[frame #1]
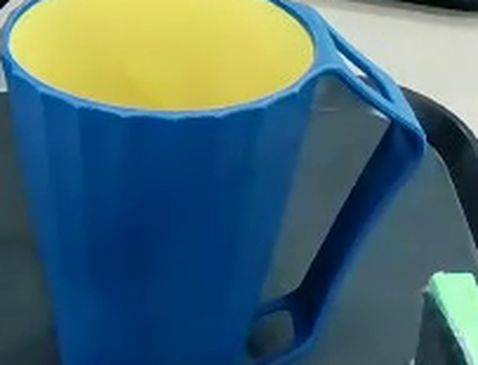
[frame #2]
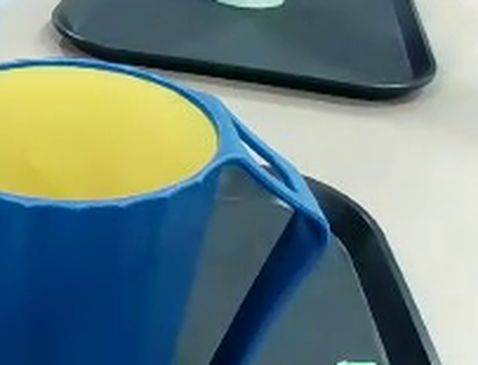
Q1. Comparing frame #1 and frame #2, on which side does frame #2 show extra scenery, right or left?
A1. right

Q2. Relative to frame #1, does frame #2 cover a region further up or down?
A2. up

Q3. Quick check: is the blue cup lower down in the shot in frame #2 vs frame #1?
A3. yes

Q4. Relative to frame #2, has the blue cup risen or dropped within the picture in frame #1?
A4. risen

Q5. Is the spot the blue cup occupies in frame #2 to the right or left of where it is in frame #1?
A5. left

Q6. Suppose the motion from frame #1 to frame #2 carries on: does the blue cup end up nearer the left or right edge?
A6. left

